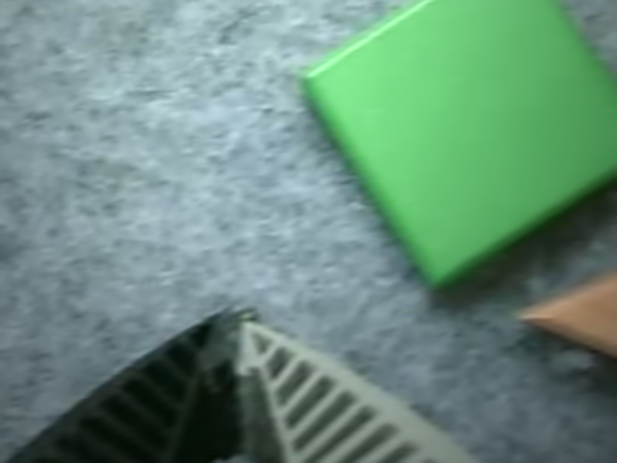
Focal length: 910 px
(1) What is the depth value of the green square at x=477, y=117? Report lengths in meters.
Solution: 0.122
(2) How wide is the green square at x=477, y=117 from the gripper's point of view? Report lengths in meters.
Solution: 0.035
